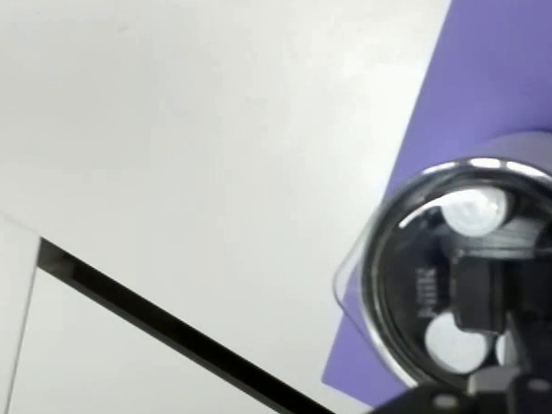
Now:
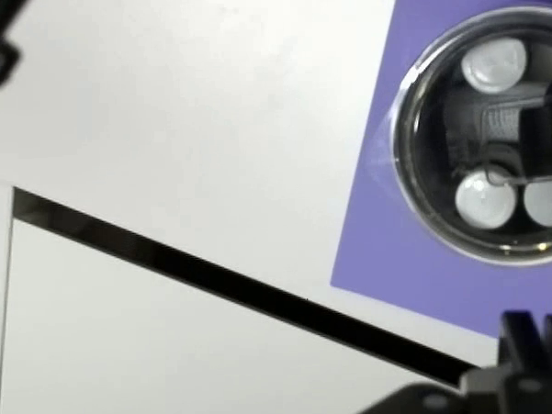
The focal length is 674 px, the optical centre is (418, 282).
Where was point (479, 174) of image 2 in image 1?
[448, 318]
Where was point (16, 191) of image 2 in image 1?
[43, 241]
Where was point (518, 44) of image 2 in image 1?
[499, 193]
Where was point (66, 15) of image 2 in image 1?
[107, 87]
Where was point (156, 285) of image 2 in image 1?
[158, 351]
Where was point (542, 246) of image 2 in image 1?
hidden
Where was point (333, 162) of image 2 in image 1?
[339, 259]
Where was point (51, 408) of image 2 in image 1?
out of view
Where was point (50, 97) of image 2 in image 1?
[83, 160]
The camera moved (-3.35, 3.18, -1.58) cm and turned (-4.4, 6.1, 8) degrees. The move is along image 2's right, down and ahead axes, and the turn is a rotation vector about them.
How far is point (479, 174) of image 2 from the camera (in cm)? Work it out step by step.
Match in image 1: (448, 318)
Lens distortion: small
With the camera's turn undone = (448, 318) rotated by (4.4, -6.1, -8) degrees = (377, 267)
Shift in x = 377 - 479 = -102 px
Pixels from centre = 377 - 418 = -41 px
Depth = (focal length · move right - pixels from centre · move ahead) / shift = (674 · (-3.35) - (-41) · (-1.58)) / (-102) = (-2257.9 - 64.78) / (-102) = -2322.68 / (-102) = 22.8 cm
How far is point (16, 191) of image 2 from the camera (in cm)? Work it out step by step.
Match in image 1: (43, 241)
Lens distortion: small
With the camera's turn undone = (43, 241) rotated by (4.4, -6.1, -8) degrees = (-65, 246)
Shift in x = -65 - 16 = -81 px
Pixels from centre = -65 - 418 = -483 px
Depth = (focal length · move right - pixels from centre · move ahead) / shift = (674 · (-3.35) - (-483) · (-1.58)) / (-81) = (-2257.9 - 763.14) / (-81) = -3021.04 / (-81) = 37.3 cm
